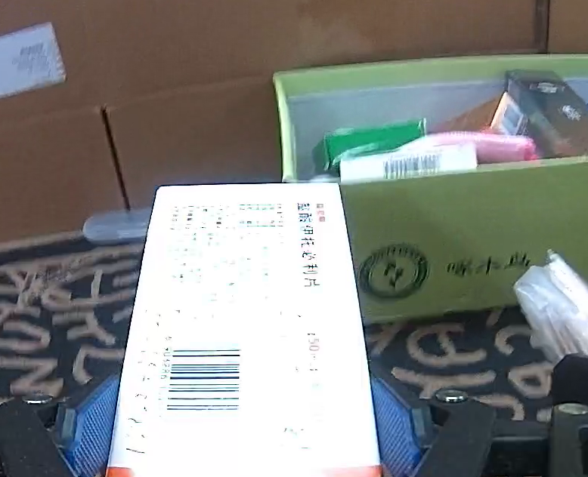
1. what is distance of pixel (431, 4) to the camera
Reply in plain English.
About 36.5 centimetres.
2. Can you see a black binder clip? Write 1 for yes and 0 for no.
0
3. Point to a long white medicine box.
(243, 330)
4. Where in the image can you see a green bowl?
No green bowl in view, so I can't say.
5. In this picture, how far from the camera is the green open box located at (515, 225)? Reply in plain English.
Maybe 25.7 centimetres.
